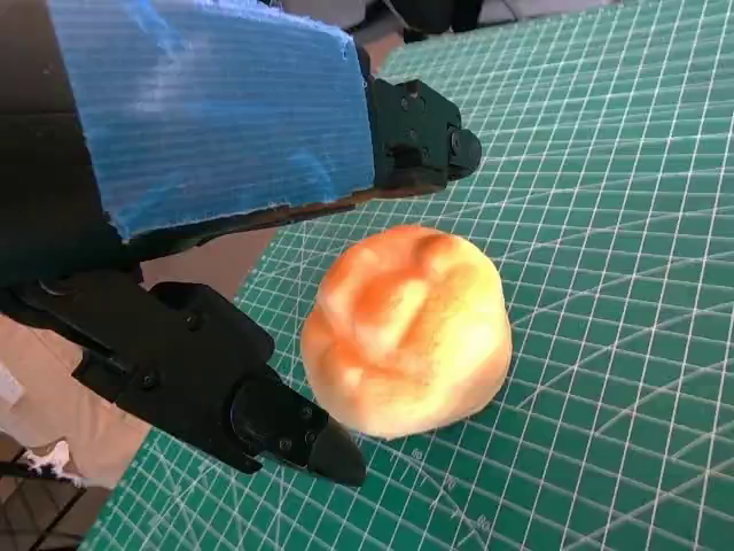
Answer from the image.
Is there a bun in this image?
yes
Please determine whether the spot at pixel (595, 260) is closer to the camera than the spot at pixel (569, 419).
no
